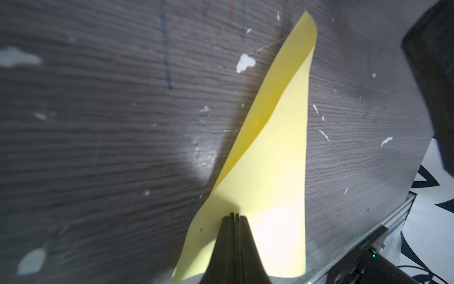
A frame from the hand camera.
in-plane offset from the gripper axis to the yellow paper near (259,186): 17 mm right / 24 mm up
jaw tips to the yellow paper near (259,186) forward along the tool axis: 7 mm
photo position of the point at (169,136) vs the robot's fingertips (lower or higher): higher
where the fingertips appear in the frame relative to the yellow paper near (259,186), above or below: below
